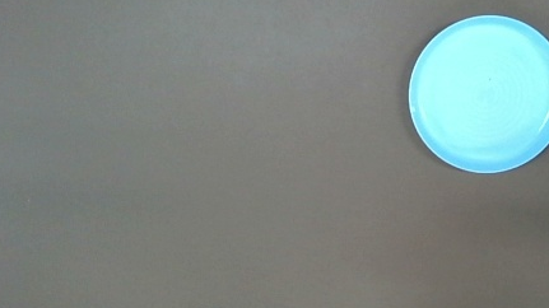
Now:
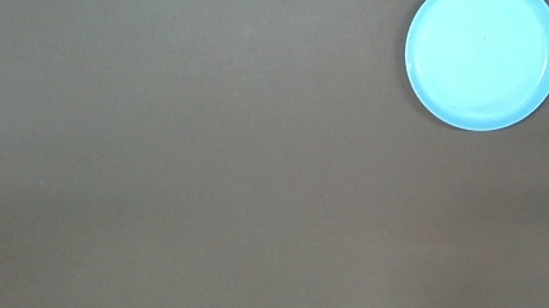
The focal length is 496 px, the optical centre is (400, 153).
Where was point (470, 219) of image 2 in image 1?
[466, 260]
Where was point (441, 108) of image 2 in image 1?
[442, 147]
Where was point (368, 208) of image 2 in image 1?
[363, 243]
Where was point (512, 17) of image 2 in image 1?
[519, 59]
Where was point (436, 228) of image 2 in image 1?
[431, 268]
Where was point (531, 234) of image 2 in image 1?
[528, 279]
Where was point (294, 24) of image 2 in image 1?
[298, 55]
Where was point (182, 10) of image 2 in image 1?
[185, 35]
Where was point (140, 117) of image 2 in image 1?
[136, 140]
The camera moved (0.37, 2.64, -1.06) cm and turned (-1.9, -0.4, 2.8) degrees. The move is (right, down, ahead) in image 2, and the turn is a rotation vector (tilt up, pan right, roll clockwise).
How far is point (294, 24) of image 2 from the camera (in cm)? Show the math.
Match in image 1: (298, 55)
Lens distortion: small
Corrected for the turn = (298, 55) rotated by (1.9, 0.4, -2.8) degrees = (296, 43)
Disparity in y = 43 − 24 = 19 px
Pixels from centre = 43 − 153 = -110 px
Depth = (focal length × move down − pixels from centre × move ahead) / disparity = (496 × 2.64 − (-110) × (-1.06)) / 19 = (1309.44 − 116.6) / 19 = 1192.84 / 19 = 62.8 cm
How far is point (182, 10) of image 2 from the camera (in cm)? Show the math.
Match in image 1: (185, 35)
Lens distortion: small
Corrected for the turn = (185, 35) rotated by (1.9, 0.4, -2.8) degrees = (181, 29)
Disparity in y = 29 − 10 = 19 px
Pixels from centre = 29 − 153 = -124 px
Depth = (focal length × move down − pixels from centre × move ahead) / disparity = (496 × 2.64 − (-124) × (-1.06)) / 19 = (1309.44 − 131.44) / 19 = 1178 / 19 = 62.0 cm
